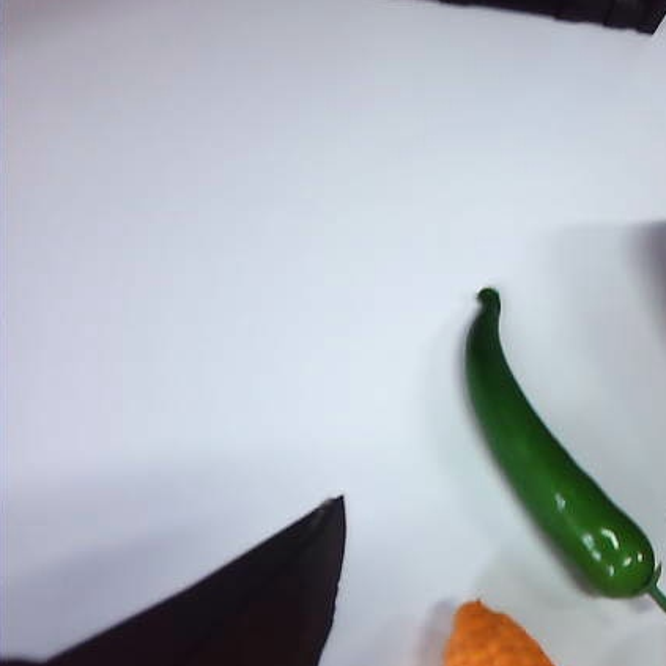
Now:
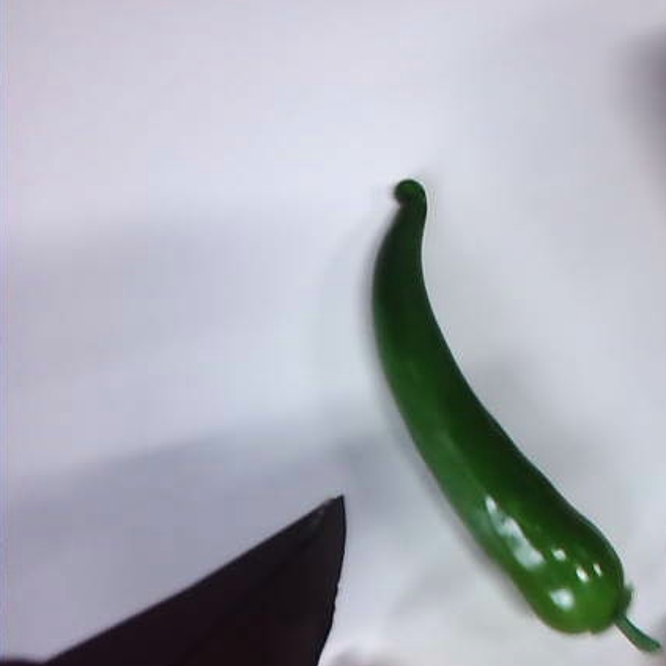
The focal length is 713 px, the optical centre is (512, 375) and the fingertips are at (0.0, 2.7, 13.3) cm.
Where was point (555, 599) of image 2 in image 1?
[603, 569]
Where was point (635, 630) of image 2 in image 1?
[663, 597]
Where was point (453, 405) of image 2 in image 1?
[529, 426]
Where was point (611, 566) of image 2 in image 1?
[644, 549]
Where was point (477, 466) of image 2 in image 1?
[549, 463]
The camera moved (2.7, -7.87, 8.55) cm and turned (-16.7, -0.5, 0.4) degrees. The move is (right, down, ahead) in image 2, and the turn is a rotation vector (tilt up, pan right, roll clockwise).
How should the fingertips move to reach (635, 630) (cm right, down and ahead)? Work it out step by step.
In image 1: (663, 597)
Lens distortion: small
With the camera's turn undone = (663, 597) rotated by (16.7, 0.5, -0.4) degrees = (663, 382)
Parallax in y = 382 - 630 = -248 px
Pixels from centre = 382 - 375 = 7 px
Depth = (focal length · move down - pixels from centre · move ahead) / parallax = (713 · (-7.87) - 7 · 8.55) / (-248) = (-5611.31 - 59.85) / (-248) = -5671.16 / (-248) = 22.9 cm
Right of the camera = (x - centre x) · depth / focal length = (635 - 512) · 22.9 / 713 = 4.0 cm
Down from the camera = (y - centre y) · depth / focal length = (630 - 375) · 22.9 / 713 = 8.2 cm
Offset = (right, down, depth) - fingertips = (4.0, 8.2, 22.9) - (0.0, 2.7, 13.3) = (4.0, 5.5, 9.6) cm
Would the fingertips close on that exact spot? no
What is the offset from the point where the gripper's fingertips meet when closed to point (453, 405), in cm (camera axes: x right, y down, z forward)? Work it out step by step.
In image 1: (529, 426)
Lens distortion: small
With the camera's turn undone = (529, 426) rotated by (16.7, 0.5, -0.4) degrees = (535, 215)
Parallax in y = 215 - 405 = -190 px
Pixels from centre = 215 - 375 = -160 px
Depth = (focal length · move down - pixels from centre · move ahead) / parallax = (713 · (-7.87) - (-160) · 8.55) / (-190) = (-5611.31 - (-1368)) / (-190) = -4243.31 / (-190) = 22.3 cm
Right of the camera = (x - centre x) · depth / focal length = (453 - 512) · 22.3 / 713 = -1.8 cm
Down from the camera = (y - centre y) · depth / focal length = (405 - 375) · 22.3 / 713 = 0.9 cm
Offset = (right, down, depth) - fingertips = (-1.8, 0.9, 22.3) - (0.0, 2.7, 13.3) = (-1.8, -1.8, 9.0) cm
Would the fingertips close on that exact spot? no
